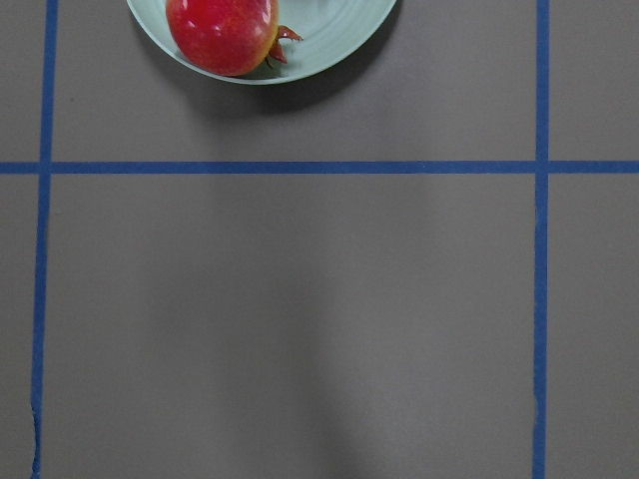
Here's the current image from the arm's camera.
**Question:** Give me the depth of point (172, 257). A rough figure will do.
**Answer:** 38cm

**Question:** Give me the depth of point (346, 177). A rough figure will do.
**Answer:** 38cm

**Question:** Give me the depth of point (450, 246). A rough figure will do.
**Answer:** 37cm

